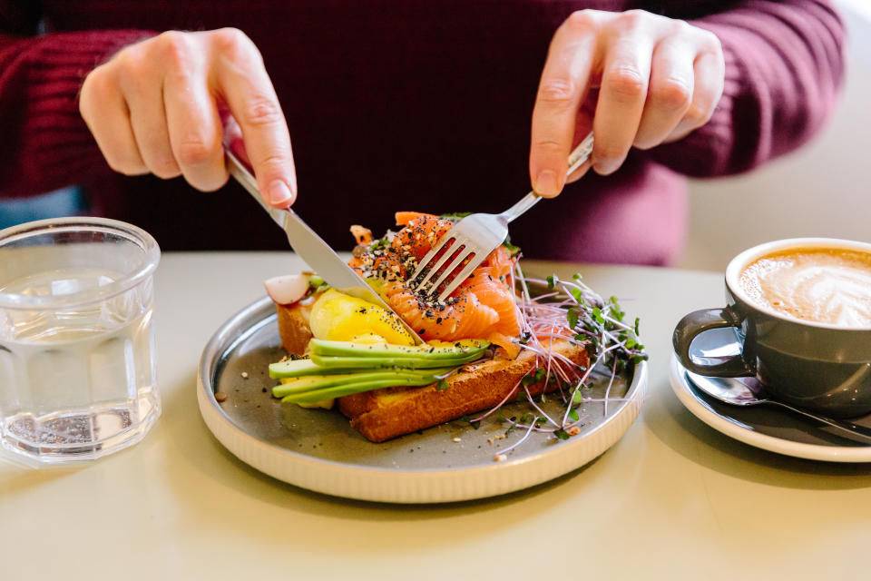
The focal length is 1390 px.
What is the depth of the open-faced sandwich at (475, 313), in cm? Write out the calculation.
Endpoints: (281, 341), (636, 331)
Real span ≈ 18.0 cm
Span in the image = √((636 - 281)² + (341 - 331)²) = 355 px
Depth = focal length × real span / span in the image = 1390 × 18.0 / 355 = 70.5 cm
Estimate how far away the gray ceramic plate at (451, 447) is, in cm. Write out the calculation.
Endpoints: (197, 371), (618, 442)
Real span ≈ 20.4 cm
Span in the image = √((618 - 197)² + (442 - 371)²) = 427 px
Depth = focal length × real span / span in the image = 1390 × 20.4 / 427 = 66.4 cm
